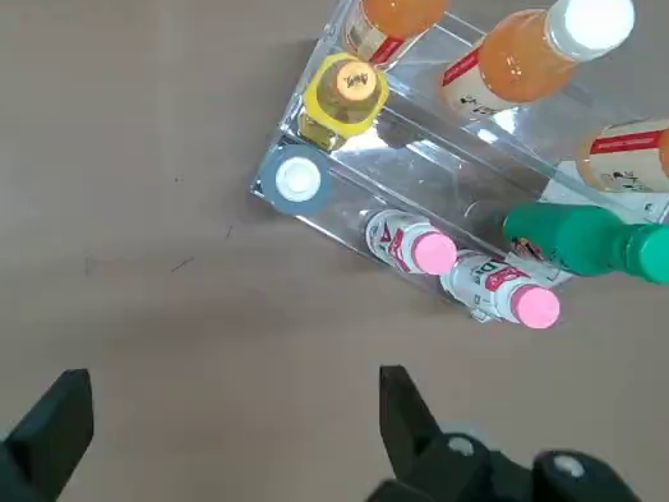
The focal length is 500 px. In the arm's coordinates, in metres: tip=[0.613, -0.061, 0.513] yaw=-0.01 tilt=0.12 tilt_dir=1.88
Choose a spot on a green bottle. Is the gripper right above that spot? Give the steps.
Green bottle: pixel (587, 240)
Going straight down, the gripper lands at: (276, 237)
Error right in the picture ≈ 0.272 m
Error up in the picture ≈ 0.016 m
Picture right, in the arm's axes = (cos(yaw), sin(yaw)) = (cos(-0.01), sin(-0.01)) = (1.000, -0.010)
Picture up, in the arm's axes = (-sin(yaw), cos(yaw)) = (0.010, 1.000)
Move = error right × picture right + error up × picture up = 0.272 × (1.000, -0.010) + 0.016 × (0.010, 1.000) = (0.272, 0.013) m
Target = tip + move = (0.613, -0.061) + (0.272, 0.013) = (0.885, -0.048) m
Length of the move = √(0.272² + 0.013²) = 0.272 m
Lined up (within 0.02 m)? 0.272 ≥ 0.02, so no
